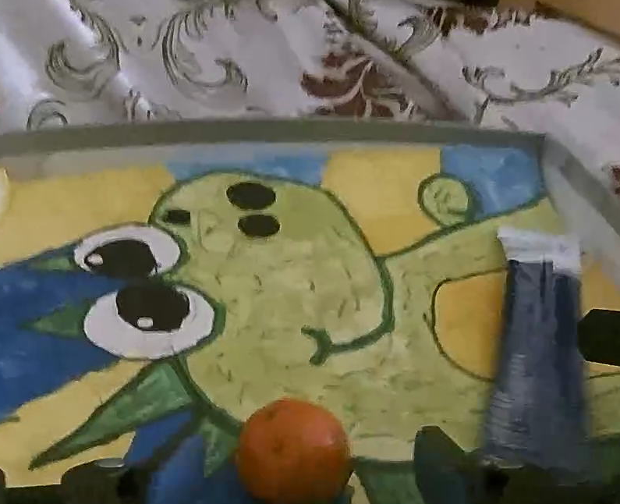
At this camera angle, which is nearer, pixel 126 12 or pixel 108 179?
pixel 108 179

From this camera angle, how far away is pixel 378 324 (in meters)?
0.25

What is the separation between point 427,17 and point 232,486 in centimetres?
42.2

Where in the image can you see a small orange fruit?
(293,452)

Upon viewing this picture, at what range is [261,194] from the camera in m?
0.31

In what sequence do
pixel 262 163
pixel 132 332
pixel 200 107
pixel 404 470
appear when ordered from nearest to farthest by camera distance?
pixel 404 470, pixel 132 332, pixel 262 163, pixel 200 107

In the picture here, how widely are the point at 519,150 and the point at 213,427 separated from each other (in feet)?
0.86

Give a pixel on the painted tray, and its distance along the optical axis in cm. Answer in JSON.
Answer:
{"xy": [256, 133], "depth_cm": 32.5}

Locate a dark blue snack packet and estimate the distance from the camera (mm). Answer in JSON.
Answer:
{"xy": [537, 354], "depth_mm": 233}

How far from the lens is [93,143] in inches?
12.04

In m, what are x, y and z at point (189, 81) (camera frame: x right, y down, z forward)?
(-0.080, -0.114, 0.373)

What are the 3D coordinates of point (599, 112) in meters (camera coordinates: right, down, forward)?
(0.202, -0.101, 0.366)

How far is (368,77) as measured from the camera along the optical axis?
416 millimetres

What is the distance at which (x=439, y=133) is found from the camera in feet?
1.13

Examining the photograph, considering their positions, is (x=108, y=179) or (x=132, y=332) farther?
(x=108, y=179)

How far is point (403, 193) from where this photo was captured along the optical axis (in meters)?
0.32

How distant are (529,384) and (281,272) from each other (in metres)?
0.12

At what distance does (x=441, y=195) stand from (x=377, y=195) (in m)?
0.04

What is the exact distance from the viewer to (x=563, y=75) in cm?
38.8

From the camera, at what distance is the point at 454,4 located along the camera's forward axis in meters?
0.50
